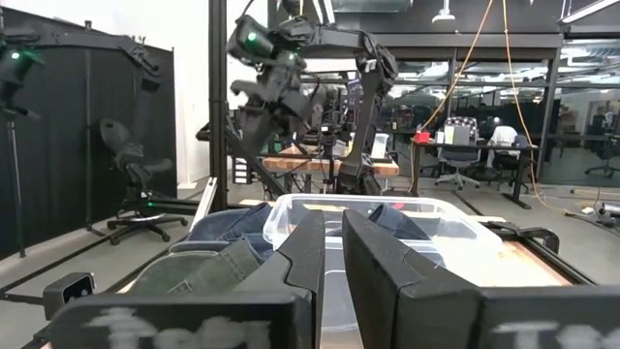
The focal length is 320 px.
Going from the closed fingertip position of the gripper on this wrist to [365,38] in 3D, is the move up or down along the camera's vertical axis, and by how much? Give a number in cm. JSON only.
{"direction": "up", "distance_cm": 32.0}

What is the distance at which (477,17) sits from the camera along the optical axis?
3913 millimetres

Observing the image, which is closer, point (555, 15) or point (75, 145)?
point (75, 145)

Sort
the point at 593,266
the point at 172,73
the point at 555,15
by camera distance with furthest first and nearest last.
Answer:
1. the point at 555,15
2. the point at 172,73
3. the point at 593,266

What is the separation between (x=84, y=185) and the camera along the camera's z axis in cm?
263.8

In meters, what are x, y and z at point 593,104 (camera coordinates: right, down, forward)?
(3.706, -0.907, 4.054)

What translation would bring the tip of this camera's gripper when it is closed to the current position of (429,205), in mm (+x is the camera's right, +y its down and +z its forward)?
(163, 26, 343)

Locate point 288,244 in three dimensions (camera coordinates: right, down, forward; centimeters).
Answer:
(-0.5, 1.7, 7.7)

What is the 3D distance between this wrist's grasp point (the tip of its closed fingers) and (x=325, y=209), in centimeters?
37.9

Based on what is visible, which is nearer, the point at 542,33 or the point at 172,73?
the point at 172,73

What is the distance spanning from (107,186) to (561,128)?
5.427m

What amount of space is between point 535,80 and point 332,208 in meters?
4.814

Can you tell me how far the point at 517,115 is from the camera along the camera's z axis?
4181 mm

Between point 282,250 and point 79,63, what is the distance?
311.6 centimetres

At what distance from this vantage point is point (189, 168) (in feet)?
11.733

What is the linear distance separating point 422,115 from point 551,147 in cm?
177.9

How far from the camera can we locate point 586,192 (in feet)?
13.738

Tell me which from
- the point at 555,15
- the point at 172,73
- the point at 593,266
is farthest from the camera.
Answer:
the point at 555,15

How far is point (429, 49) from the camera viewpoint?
4082 mm

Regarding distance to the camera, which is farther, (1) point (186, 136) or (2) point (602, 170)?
(2) point (602, 170)

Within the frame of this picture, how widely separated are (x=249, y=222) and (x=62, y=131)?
257.1 centimetres

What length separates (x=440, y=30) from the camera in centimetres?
400.8

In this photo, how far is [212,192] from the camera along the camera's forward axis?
0.784 m

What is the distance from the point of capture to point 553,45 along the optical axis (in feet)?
12.669

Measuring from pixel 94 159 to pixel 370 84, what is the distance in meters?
2.780

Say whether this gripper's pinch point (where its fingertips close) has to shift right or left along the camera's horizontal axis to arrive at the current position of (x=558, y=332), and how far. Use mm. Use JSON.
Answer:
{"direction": "right", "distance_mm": 18}

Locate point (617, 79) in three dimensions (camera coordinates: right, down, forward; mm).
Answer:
(3920, -1203, 3962)
